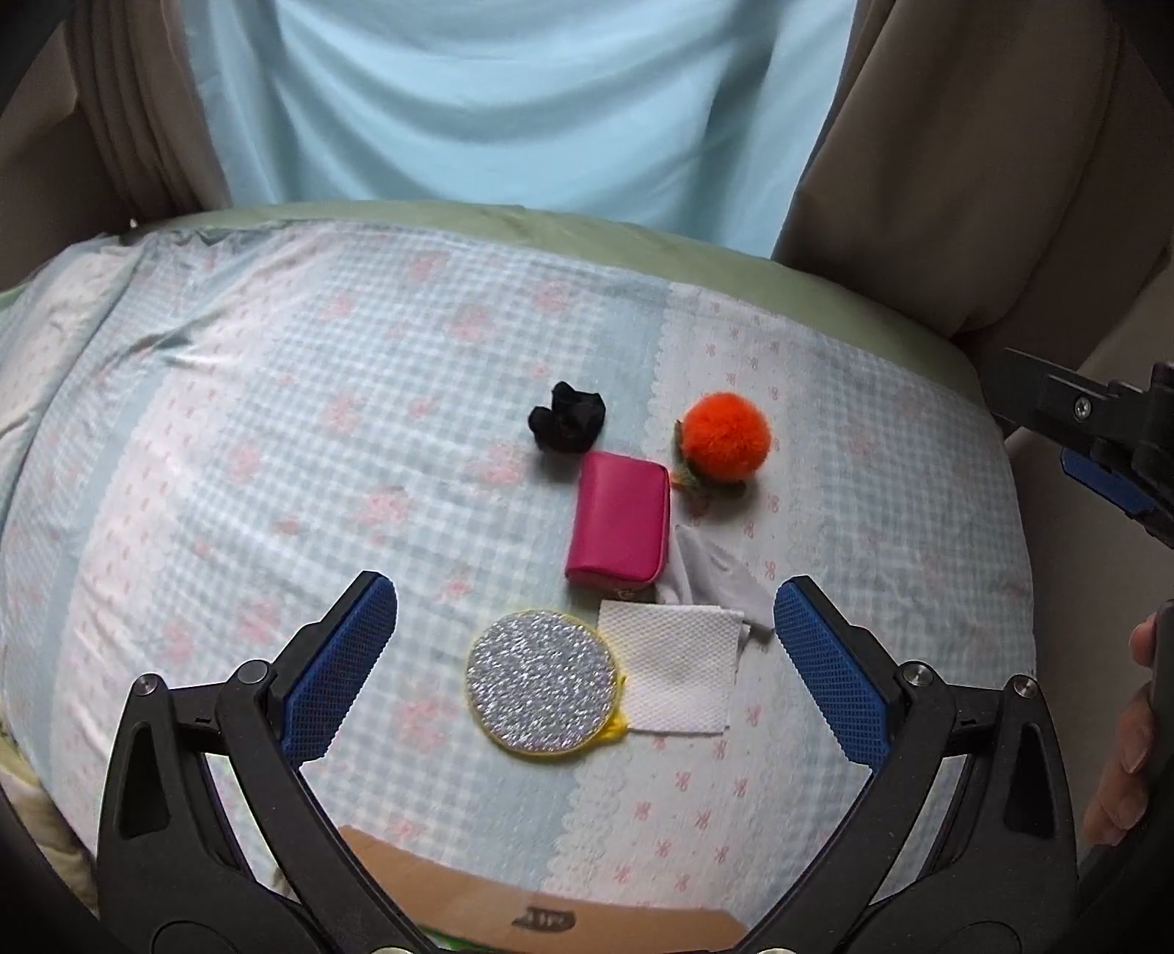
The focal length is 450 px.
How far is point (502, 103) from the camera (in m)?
0.559
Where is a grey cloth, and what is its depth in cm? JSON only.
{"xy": [703, 574], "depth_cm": 33.9}
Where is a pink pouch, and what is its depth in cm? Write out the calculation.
Pixel: (617, 555)
Edge pixels: (611, 592), (632, 458)
Apparent size = sqrt((632 - 611)**2 + (592 - 458)**2) = 136 px
Actual size ~ 10.2 cm
Distance = focal length * actual size / apparent size = 450 * 10.2 / 136 = 33.8 cm
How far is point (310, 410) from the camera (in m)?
0.386
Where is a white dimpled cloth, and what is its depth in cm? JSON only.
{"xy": [674, 654], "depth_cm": 30.7}
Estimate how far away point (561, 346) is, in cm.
43.8
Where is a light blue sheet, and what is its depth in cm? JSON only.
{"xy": [679, 117], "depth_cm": 55.1}
